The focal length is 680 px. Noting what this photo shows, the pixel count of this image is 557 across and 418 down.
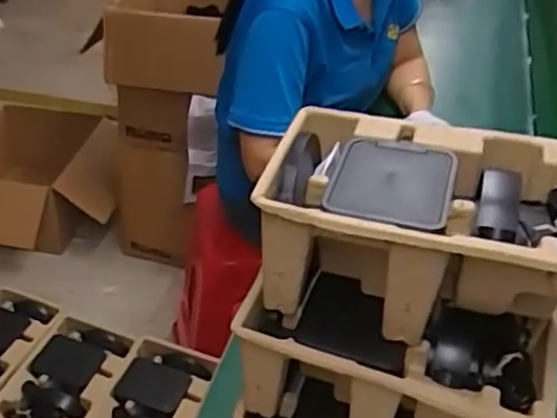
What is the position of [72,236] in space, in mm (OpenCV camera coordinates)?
(-643, 86, 2046)

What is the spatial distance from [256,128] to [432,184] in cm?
59.2

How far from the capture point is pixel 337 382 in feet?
1.989

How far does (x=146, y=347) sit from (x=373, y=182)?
66.3 centimetres

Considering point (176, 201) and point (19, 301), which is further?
point (176, 201)

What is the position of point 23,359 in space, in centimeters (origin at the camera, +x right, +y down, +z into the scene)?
(-39.7, 23.5, 100.4)

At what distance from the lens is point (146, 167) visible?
1893 millimetres

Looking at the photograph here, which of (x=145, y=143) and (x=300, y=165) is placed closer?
(x=300, y=165)

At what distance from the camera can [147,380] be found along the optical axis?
990 millimetres

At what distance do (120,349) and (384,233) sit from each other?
0.715 m

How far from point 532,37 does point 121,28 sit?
979mm

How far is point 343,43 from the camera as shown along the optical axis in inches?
43.96

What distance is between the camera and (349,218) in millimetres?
449

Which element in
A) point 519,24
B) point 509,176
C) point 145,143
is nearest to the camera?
point 509,176

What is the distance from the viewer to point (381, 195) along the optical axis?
18.94 inches

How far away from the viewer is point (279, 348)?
0.504m

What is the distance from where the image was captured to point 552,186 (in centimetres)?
51.6

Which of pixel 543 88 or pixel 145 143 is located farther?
pixel 145 143

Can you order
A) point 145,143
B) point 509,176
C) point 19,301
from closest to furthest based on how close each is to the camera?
point 509,176 < point 19,301 < point 145,143

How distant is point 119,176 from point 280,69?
3.241 feet

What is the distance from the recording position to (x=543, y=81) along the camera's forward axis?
1535 millimetres

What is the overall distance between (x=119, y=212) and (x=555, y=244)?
1679 mm

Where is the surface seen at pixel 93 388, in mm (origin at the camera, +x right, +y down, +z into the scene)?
(-276, 269, 977)
